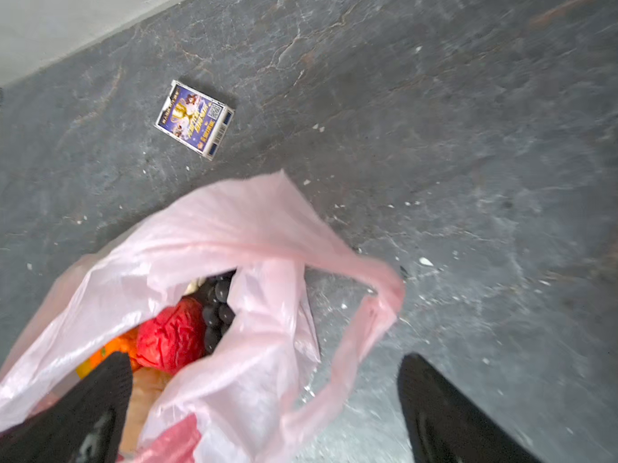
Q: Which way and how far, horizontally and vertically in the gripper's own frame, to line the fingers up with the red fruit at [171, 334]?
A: 82 mm left / 143 mm down.
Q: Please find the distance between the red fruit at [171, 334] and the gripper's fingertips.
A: 211 mm.
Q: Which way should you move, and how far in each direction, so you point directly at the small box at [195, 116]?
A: 77 mm left / 3 mm up.
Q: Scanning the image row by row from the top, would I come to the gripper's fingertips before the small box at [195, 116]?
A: No.
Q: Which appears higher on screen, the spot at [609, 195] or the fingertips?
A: The spot at [609, 195].
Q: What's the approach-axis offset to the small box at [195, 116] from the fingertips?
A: 291 mm.
